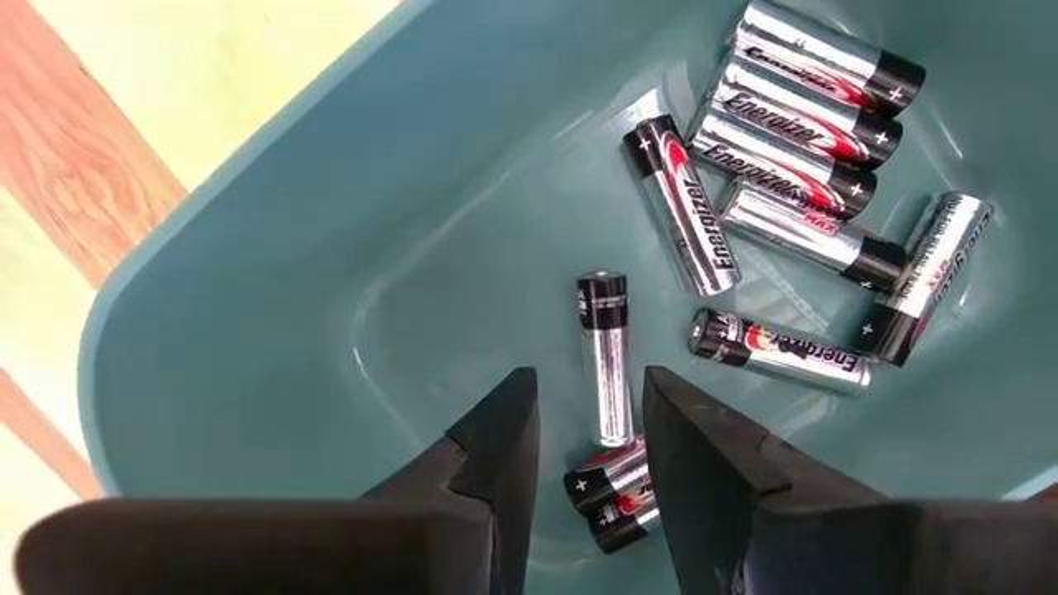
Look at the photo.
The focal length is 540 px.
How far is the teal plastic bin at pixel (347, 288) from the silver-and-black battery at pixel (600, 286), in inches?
2.9 in
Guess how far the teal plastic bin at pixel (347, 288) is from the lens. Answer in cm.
15.8 cm
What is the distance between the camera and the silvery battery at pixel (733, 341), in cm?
14.9 cm
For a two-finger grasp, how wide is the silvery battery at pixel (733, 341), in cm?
1.3 cm
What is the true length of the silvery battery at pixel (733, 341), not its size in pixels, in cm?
5.2 cm
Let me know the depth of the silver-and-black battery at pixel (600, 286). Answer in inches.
5.9 in
